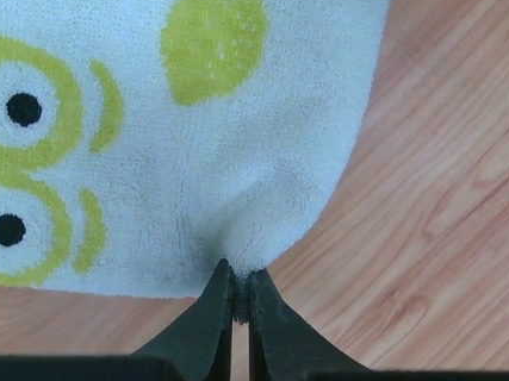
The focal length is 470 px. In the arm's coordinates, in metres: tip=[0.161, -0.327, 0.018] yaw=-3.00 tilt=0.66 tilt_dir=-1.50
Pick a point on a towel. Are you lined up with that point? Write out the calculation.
Towel: at (103, 110)
Going straight down, the gripper lands at: (241, 275)
Gap right in the image ≈ -0.041 m
Gap up in the image ≈ 0.052 m
Image right, in the arm's axes = (cos(yaw), sin(yaw)) = (cos(-3.00), sin(-3.00)) = (-0.990, -0.141)
Image up, in the arm's axes = (-sin(yaw), cos(yaw)) = (0.141, -0.990)
Move = gap right * image right + gap up * image up = -0.041 * (-0.990, -0.141) + 0.052 * (0.141, -0.990) = (0.048, -0.046) m
New position = tip + move = (0.161, -0.327) + (0.048, -0.046) = (0.209, -0.373) m
Distance to move = sqrt(0.048^2 + (-0.046)^2) = 0.066 m
Lined up (within 0.02 m)? 0.066 >= 0.02, so no
